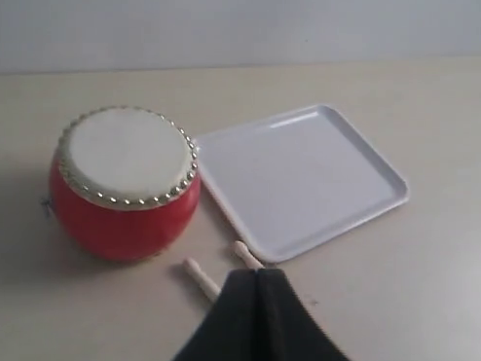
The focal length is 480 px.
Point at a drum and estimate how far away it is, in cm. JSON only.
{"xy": [127, 184], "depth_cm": 40.5}
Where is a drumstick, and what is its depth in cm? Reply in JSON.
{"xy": [240, 249], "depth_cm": 50.8}
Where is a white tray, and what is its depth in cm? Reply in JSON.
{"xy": [295, 178], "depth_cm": 60.5}
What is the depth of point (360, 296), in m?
0.516
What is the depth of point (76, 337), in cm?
41.7
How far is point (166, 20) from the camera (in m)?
0.628
